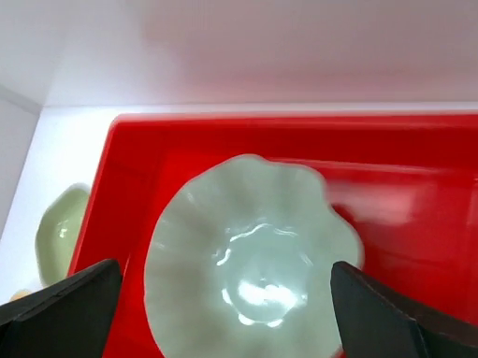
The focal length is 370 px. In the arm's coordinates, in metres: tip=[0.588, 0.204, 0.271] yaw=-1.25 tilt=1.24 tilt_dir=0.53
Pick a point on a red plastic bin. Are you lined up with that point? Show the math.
Red plastic bin: pixel (420, 182)
Where the gripper would land, going straight down: (363, 310)
Gap right in the image ≈ 0.064 m
Gap up in the image ≈ 0.113 m
Image right, in the arm's axes = (cos(yaw), sin(yaw)) = (cos(-1.25), sin(-1.25)) = (0.315, -0.949)
Image up, in the arm's axes = (-sin(yaw), cos(yaw)) = (0.949, 0.315)
Move = gap right · image right + gap up · image up = 0.064 · (0.315, -0.949) + 0.113 · (0.949, 0.315) = (0.127, -0.025) m
New position = tip + move = (0.588, 0.204) + (0.127, -0.025) = (0.715, 0.179) m
Distance to move = √(0.127² + (-0.025)²) = 0.129 m
Lined up (within 0.02 m)? 0.129 ≥ 0.02, so no
